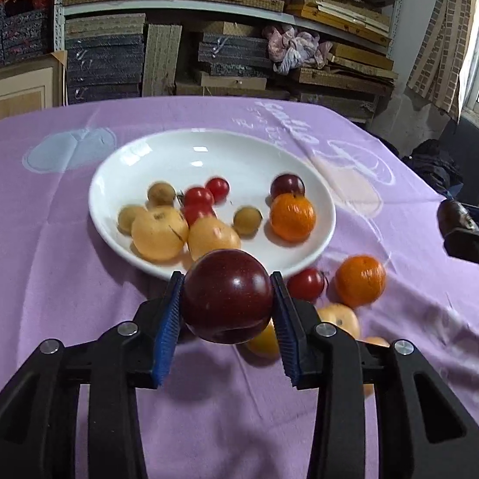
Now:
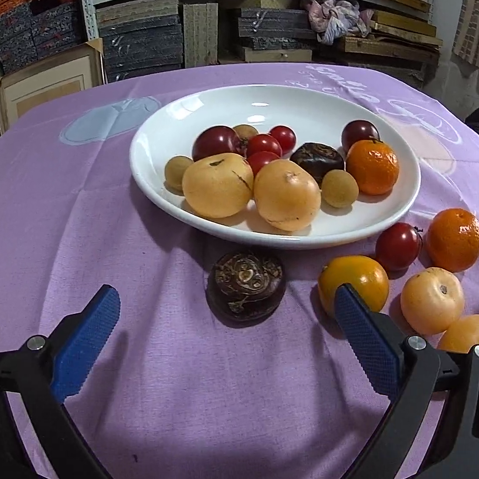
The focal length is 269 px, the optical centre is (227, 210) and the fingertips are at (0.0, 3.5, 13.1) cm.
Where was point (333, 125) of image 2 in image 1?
[266, 173]
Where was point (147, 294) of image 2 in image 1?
[104, 318]
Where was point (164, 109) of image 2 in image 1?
[117, 154]
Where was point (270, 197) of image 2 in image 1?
[199, 247]
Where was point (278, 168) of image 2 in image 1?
[207, 224]
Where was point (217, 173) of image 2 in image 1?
[158, 225]
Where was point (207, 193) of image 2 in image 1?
[150, 241]
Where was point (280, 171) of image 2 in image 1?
[209, 226]
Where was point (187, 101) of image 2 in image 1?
[137, 147]
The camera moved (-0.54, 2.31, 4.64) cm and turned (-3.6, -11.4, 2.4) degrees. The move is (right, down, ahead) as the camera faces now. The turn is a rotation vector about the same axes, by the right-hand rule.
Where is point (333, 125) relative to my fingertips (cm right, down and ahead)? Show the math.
Same point in image 1: (266, 173)
Lens distortion: too large to triangulate
Estimated depth ≈ 28.3 cm
Right of the camera ≈ 12.3 cm
Down from the camera ≈ -9.9 cm
Offset = (right, down, depth) - fingertips = (12.3, -9.9, 28.3) - (0.0, 3.5, 13.1) = (12.3, -13.4, 15.2) cm
Between the fingers? no
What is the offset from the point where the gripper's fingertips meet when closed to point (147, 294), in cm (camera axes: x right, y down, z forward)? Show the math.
Same point in image 1: (104, 318)
Lens distortion: too large to triangulate
Estimated depth ≈ 15.4 cm
Right of the camera ≈ -4.9 cm
Down from the camera ≈ 5.2 cm
Offset = (right, down, depth) - fingertips = (-4.9, 5.2, 15.4) - (0.0, 3.5, 13.1) = (-4.9, 1.7, 2.3) cm
Between the fingers? no
